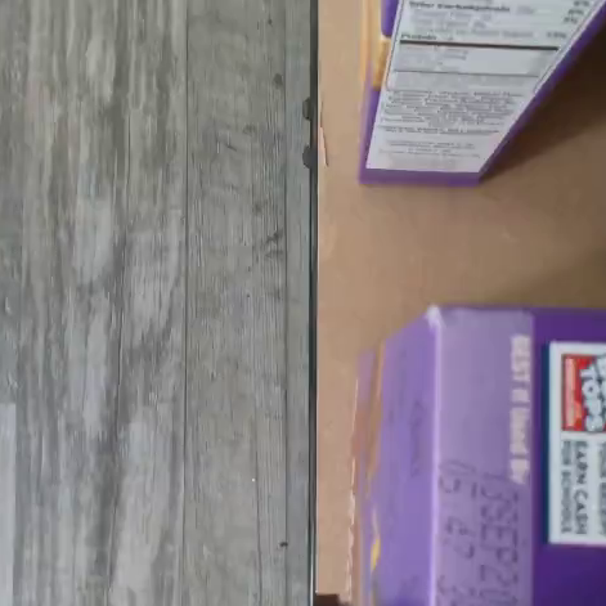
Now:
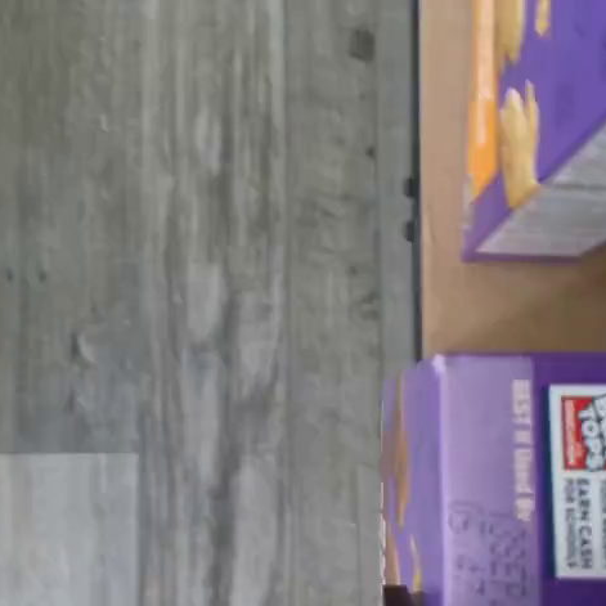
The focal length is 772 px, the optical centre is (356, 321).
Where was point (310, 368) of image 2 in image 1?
[209, 312]
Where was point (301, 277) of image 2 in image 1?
[200, 214]
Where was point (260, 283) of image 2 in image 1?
[155, 220]
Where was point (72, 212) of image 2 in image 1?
out of view
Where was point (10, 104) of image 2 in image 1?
out of view
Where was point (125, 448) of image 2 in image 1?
[3, 397]
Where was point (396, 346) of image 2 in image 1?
[303, 290]
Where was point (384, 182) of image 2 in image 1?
[291, 113]
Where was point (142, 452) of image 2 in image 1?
[21, 401]
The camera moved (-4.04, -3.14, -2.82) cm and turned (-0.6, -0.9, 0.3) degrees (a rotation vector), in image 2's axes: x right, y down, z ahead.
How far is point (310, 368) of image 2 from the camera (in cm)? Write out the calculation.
Match in image 1: (209, 312)
Lens distortion: small
Without the rotation = (209, 312) rotated by (0.6, 0.9, -0.3) degrees = (221, 305)
Disparity in x = 221 - 310 = -89 px
Pixels from centre = 221 - 356 = -135 px
Depth = (focal length · move right - pixels from centre · move ahead) / disparity = (772 · (-4.04) - (-135) · (-2.82)) / (-89) = (-3118.88 - 380.7) / (-89) = -3499.58 / (-89) = 39.3 cm
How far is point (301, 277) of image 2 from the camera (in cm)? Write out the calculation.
Match in image 1: (200, 214)
Lens distortion: small
Without the rotation = (200, 214) rotated by (0.6, 0.9, -0.3) degrees = (212, 207)
Disparity in x = 212 - 301 = -89 px
Pixels from centre = 212 - 356 = -144 px
Depth = (focal length · move right - pixels from centre · move ahead) / disparity = (772 · (-4.04) - (-144) · (-2.82)) / (-89) = (-3118.88 - 406.08) / (-89) = -3524.96 / (-89) = 39.6 cm
